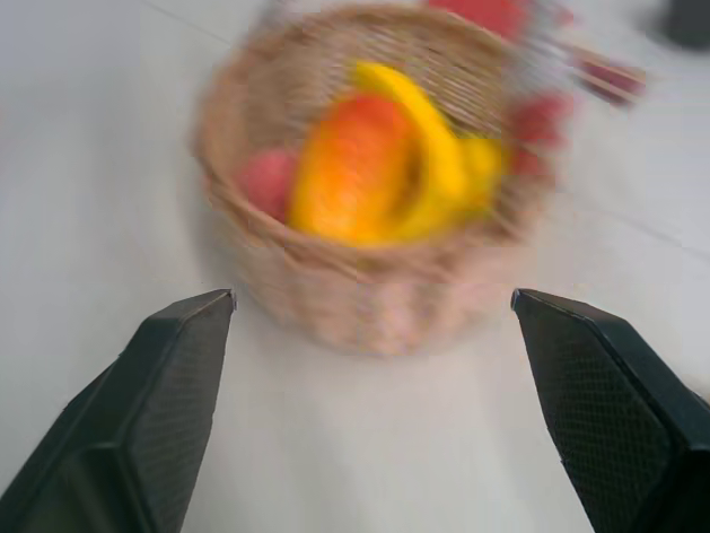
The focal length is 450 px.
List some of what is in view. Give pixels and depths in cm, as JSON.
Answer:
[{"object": "small red fruit", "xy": [264, 181], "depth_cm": 25.2}]

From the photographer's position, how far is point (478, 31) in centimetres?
28.8

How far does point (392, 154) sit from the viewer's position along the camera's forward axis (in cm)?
24.8

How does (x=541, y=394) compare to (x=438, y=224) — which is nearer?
(x=541, y=394)

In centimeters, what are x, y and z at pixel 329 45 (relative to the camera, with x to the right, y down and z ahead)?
(-1.8, -15.3, 30.6)

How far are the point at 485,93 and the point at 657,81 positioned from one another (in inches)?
8.72

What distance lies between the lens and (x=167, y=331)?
71mm

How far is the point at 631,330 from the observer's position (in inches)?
2.80

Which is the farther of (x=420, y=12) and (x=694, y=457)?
(x=420, y=12)

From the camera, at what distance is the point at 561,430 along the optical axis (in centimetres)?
8.2

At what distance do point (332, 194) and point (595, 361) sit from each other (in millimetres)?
180

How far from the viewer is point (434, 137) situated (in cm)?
25.2

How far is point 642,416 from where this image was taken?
0.061 m

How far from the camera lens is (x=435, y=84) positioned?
0.328 m

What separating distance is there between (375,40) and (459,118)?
8.2cm

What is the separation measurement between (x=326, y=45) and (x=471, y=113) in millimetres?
112

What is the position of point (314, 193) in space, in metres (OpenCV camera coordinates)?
(-0.021, -0.039, 0.236)

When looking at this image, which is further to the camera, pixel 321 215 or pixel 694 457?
pixel 321 215
